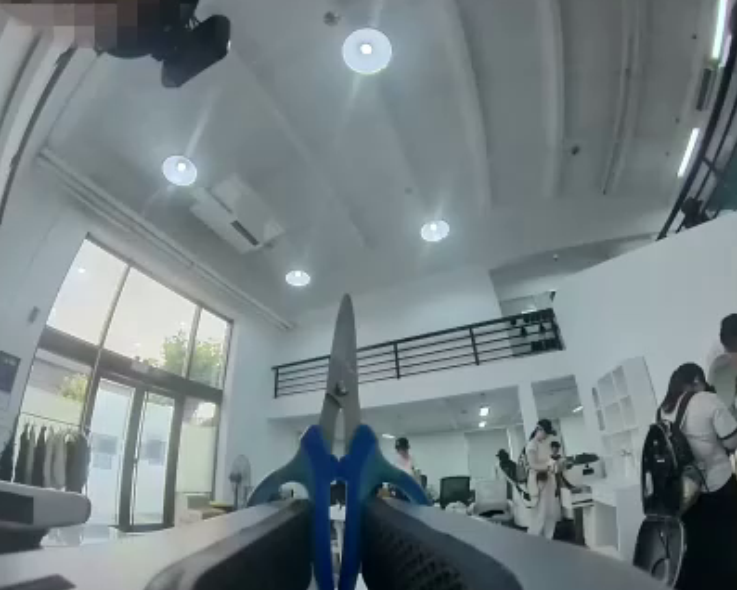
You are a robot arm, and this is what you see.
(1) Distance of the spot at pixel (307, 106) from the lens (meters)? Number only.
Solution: 4.14
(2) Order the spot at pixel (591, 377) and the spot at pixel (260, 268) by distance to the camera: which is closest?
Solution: spot at pixel (591, 377)
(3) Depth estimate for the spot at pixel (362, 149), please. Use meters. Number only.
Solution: 4.83
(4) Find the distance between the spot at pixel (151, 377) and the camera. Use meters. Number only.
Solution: 3.75
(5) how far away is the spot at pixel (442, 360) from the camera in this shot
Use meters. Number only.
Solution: 5.11
